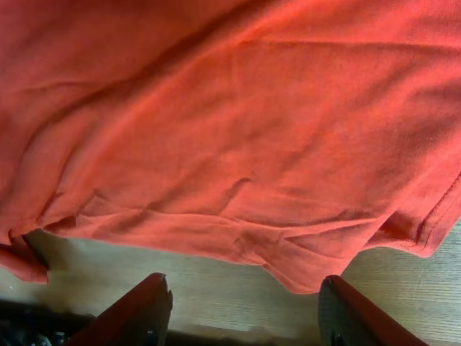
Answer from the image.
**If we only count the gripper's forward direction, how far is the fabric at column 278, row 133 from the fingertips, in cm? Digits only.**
13.0

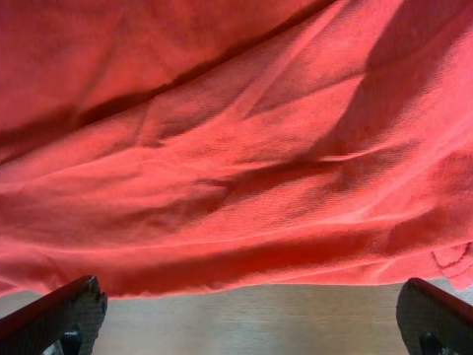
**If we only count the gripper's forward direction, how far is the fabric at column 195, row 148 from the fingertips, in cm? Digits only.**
8.8

